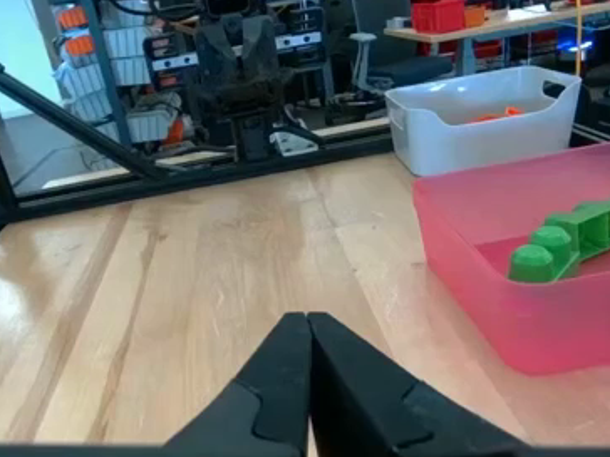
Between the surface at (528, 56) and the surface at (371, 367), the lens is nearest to the surface at (371, 367).
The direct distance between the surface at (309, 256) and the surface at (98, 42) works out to 88 inches.
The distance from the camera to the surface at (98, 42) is 92 inches.
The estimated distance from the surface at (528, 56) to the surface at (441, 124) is 149 inches.
